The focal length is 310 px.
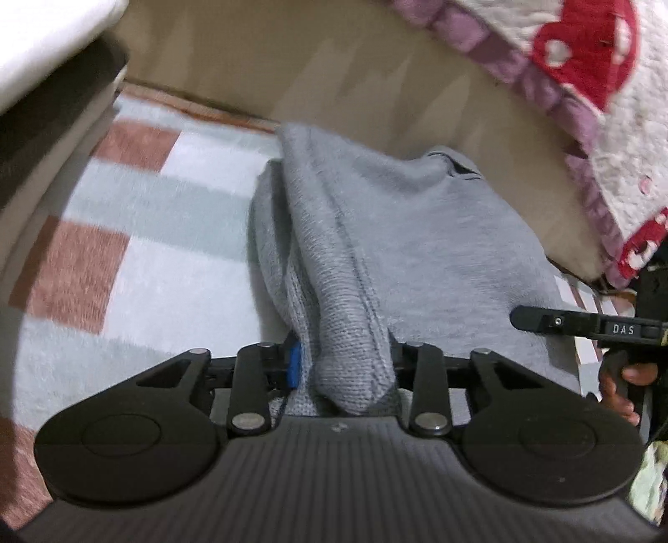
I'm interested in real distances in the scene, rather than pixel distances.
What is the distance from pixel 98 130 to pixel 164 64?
0.376 feet

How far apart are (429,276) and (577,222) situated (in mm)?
478

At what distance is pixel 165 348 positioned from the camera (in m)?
0.14

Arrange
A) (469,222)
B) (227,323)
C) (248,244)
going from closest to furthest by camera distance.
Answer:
(227,323)
(248,244)
(469,222)

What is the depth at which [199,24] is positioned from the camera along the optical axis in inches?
8.68

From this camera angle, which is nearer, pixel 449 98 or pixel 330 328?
pixel 330 328

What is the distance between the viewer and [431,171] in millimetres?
262

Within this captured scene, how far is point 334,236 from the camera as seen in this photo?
139 mm

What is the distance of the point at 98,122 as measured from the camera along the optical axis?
0.19 metres

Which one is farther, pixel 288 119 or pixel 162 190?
pixel 288 119

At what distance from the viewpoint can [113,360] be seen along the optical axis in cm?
12.3

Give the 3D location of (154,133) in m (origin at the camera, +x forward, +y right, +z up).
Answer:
(0.226, -0.166, 0.117)

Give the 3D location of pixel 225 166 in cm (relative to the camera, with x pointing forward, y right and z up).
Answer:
(24.7, -9.8, 8.5)

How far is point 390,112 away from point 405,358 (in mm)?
298

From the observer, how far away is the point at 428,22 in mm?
229

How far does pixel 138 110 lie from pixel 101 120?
1.73 inches

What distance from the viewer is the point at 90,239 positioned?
14.9 cm

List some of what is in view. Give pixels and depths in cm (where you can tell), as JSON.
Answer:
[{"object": "grey ribbed knit garment", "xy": [401, 251]}, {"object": "beige floor", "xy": [292, 63], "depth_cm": 27.0}]
